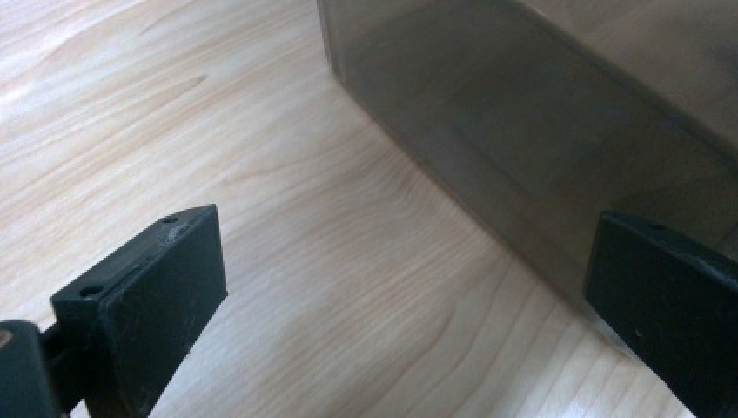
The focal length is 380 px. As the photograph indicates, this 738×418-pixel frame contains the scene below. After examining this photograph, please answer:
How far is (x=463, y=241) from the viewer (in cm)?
14.6

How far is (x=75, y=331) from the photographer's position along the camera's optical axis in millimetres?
54

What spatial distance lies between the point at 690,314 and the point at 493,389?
7.0cm

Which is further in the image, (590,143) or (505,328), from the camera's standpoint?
(505,328)

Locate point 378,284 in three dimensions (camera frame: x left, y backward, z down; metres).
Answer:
(-0.003, -0.136, 0.027)

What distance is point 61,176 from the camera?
0.493 ft

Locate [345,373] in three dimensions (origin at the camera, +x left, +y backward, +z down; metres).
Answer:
(0.008, -0.122, 0.053)

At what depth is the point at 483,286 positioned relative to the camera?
137 millimetres

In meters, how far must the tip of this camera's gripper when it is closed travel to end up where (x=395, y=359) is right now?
0.044

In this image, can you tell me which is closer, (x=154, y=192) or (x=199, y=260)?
(x=199, y=260)

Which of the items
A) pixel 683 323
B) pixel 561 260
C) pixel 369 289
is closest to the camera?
pixel 683 323

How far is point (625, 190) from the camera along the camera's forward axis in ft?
0.276

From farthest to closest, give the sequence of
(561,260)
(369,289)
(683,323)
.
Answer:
1. (369,289)
2. (561,260)
3. (683,323)

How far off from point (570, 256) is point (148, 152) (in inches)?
6.41

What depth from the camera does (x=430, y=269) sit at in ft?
0.459

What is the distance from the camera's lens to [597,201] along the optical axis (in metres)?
0.091

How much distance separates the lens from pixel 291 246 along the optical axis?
0.141 metres

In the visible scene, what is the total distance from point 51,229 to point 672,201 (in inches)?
7.58

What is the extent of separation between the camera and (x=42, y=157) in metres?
0.154

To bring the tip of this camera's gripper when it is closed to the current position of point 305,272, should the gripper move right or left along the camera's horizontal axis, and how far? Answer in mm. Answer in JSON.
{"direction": "left", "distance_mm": 33}

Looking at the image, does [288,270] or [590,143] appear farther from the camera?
[288,270]

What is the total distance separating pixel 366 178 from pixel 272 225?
42mm

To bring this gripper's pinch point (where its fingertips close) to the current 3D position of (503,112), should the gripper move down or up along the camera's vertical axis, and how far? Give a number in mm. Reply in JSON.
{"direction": "up", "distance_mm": 32}

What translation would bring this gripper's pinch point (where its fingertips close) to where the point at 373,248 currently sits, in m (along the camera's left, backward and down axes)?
(0.008, -0.029, 0.007)

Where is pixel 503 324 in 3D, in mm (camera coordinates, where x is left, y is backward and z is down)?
(-47, -131, 40)

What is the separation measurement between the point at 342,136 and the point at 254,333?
0.288 ft

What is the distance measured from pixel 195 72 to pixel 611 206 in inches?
7.09
